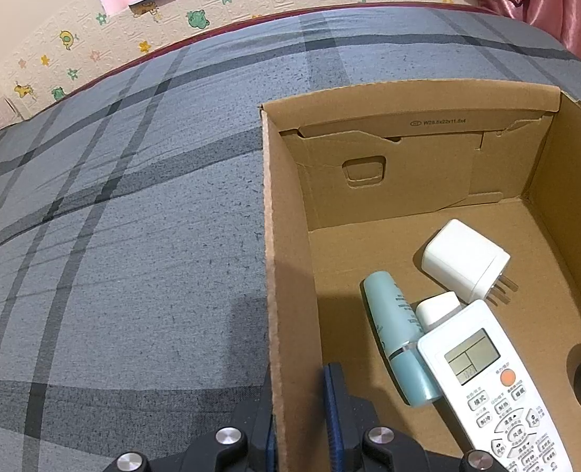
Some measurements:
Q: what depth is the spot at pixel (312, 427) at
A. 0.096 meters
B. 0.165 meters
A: A
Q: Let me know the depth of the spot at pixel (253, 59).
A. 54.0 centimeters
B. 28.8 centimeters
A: A
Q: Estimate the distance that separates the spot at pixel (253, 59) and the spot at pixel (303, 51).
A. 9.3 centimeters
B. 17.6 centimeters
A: A
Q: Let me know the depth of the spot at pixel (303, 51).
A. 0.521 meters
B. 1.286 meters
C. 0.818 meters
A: A
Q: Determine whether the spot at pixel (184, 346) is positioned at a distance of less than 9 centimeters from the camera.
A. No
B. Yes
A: A
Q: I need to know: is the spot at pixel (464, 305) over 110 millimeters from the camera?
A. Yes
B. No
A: A
